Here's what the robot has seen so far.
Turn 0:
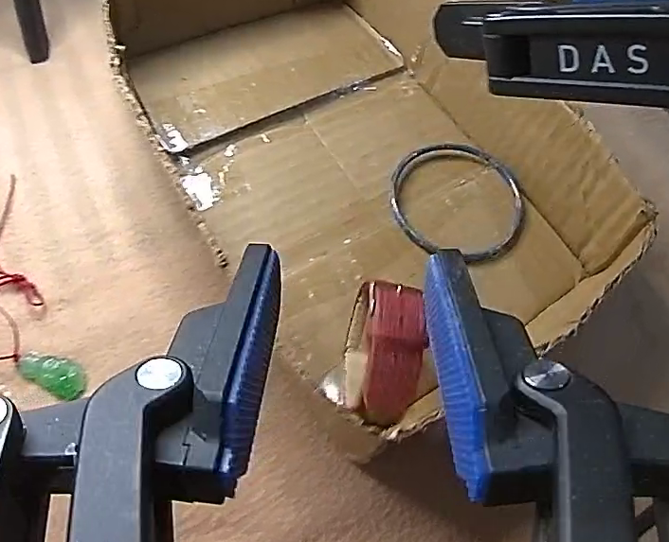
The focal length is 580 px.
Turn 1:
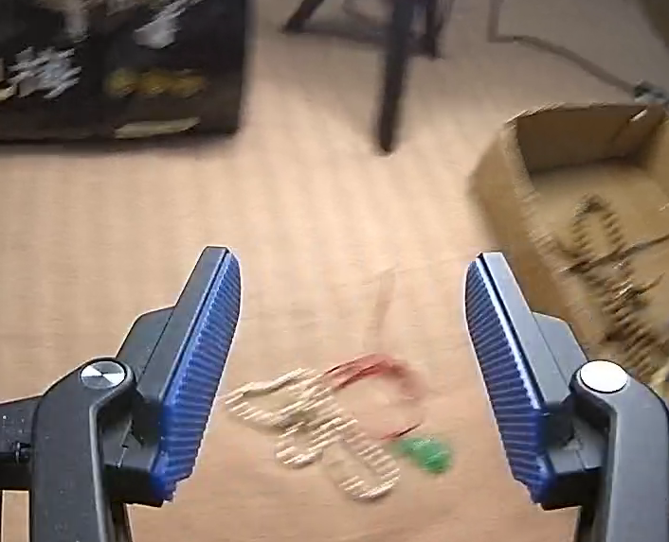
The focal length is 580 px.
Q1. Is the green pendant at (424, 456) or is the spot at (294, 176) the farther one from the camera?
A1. The spot at (294, 176).

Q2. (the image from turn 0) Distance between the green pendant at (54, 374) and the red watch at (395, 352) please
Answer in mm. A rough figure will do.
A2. 143 millimeters.

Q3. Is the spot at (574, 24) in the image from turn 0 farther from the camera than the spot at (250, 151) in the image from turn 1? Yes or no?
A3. No.

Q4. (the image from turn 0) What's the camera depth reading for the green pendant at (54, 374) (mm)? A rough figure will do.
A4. 227 millimeters.

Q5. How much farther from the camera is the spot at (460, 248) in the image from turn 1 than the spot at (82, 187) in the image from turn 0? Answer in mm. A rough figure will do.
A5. 88 millimeters.

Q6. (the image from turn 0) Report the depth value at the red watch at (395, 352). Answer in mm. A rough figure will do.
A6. 193 millimeters.

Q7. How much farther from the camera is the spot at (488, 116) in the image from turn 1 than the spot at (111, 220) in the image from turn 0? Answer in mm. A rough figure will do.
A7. 159 millimeters.

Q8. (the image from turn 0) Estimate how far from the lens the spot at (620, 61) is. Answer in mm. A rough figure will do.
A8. 101 millimeters.

